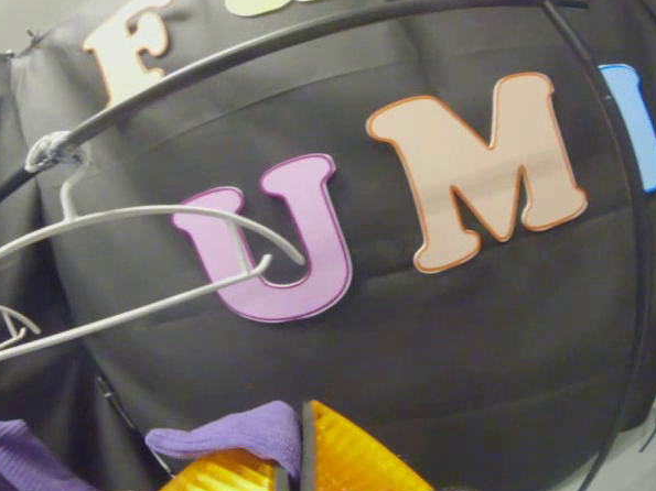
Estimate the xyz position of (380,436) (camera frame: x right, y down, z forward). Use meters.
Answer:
(0.116, 0.430, 0.609)

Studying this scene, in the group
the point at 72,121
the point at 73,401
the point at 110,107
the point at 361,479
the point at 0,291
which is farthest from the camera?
the point at 72,121

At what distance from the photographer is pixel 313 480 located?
3.13 inches

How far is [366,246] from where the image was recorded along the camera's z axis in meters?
0.560

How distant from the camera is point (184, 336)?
59.1 centimetres

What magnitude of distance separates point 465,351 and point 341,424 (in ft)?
1.762

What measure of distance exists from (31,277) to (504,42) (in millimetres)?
1033

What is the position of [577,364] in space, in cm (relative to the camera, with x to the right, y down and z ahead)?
(52.4, 26.7, 55.9)

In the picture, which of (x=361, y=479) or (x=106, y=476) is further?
(x=106, y=476)

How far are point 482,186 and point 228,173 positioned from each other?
41.1 centimetres

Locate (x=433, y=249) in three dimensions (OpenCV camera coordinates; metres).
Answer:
(0.168, 0.006, 0.542)

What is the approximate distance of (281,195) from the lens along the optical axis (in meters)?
0.556

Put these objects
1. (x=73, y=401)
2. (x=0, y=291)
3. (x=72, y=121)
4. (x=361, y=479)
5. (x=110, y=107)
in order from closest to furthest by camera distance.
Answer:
(x=361, y=479), (x=110, y=107), (x=0, y=291), (x=73, y=401), (x=72, y=121)

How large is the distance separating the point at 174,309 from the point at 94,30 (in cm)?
79.6

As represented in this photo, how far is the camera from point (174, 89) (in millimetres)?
231

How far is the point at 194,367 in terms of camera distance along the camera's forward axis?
1.962 feet

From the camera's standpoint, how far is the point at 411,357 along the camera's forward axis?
58.2 centimetres

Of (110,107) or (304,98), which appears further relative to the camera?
(304,98)

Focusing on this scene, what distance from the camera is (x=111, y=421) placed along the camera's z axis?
54.3cm

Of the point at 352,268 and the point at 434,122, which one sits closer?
the point at 434,122

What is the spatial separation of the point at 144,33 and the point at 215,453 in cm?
82.3

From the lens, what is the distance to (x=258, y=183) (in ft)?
1.842

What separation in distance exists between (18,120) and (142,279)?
1.994 feet
